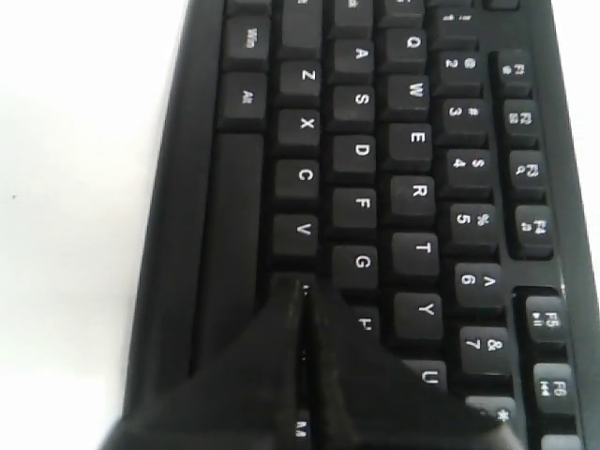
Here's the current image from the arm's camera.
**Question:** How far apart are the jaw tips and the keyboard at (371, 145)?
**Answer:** Around 69 mm

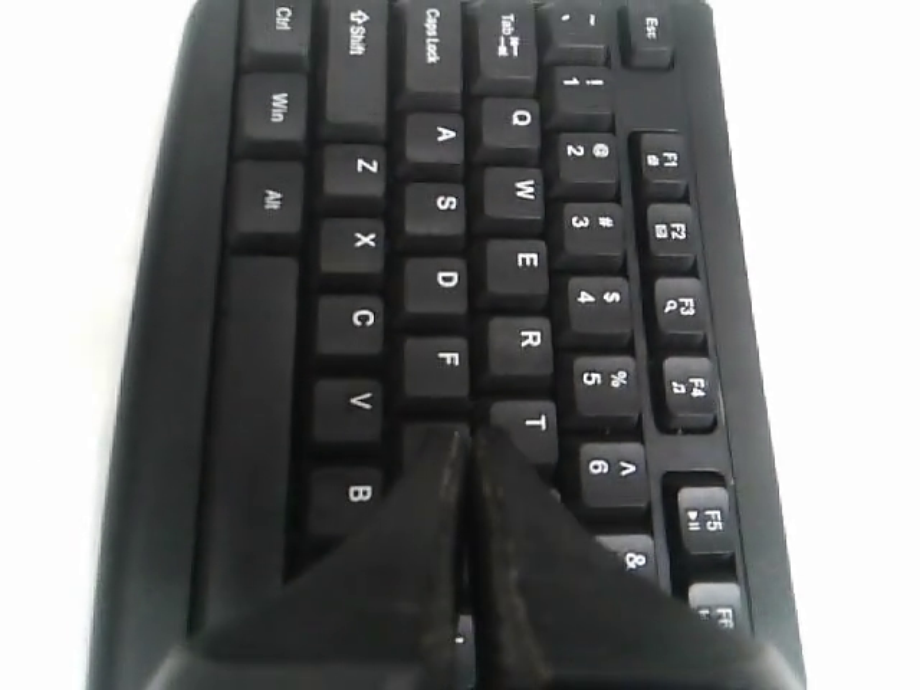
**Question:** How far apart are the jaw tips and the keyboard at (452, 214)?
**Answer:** Around 73 mm

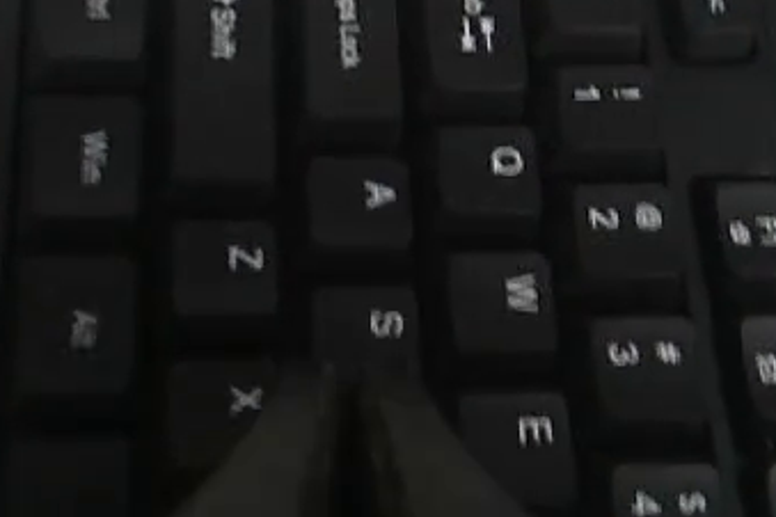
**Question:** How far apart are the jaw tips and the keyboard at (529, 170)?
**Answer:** Around 60 mm

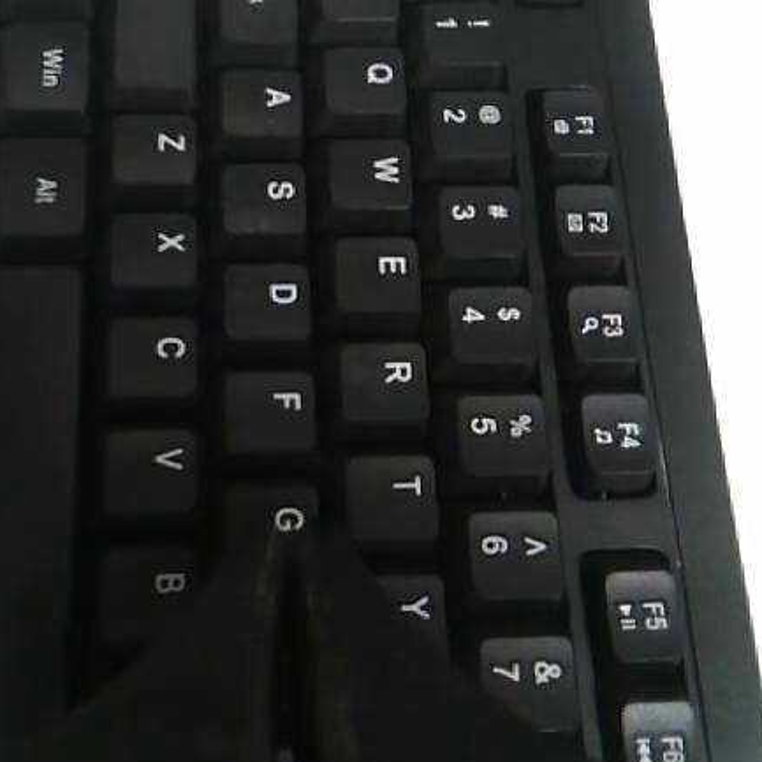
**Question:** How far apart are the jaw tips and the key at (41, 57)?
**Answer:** Around 108 mm

